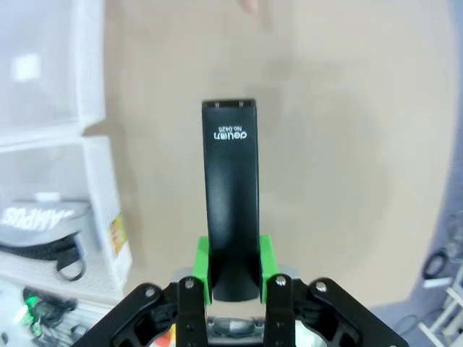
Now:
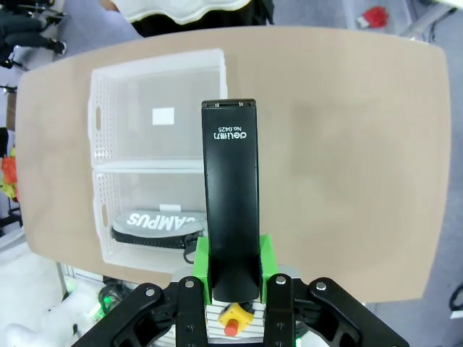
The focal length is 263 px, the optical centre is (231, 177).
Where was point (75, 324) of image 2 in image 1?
[4, 333]
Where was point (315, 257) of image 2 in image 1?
hidden
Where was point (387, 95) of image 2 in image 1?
[362, 13]
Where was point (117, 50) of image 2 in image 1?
out of view
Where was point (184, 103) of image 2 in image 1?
[51, 45]
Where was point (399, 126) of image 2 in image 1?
[382, 61]
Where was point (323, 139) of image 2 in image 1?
[256, 77]
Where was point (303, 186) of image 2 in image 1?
hidden
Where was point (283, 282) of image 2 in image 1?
on the gripper
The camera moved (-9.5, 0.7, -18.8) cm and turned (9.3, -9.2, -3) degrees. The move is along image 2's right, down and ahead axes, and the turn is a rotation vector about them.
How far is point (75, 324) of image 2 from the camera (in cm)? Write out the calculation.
Same point in image 1: (4, 333)
Lens distortion: too large to triangulate
Depth by eye ≈ 64.3 cm
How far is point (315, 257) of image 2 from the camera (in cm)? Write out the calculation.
Same point in image 1: hidden, so can't triangulate
Depth by eye ≈ 51.4 cm
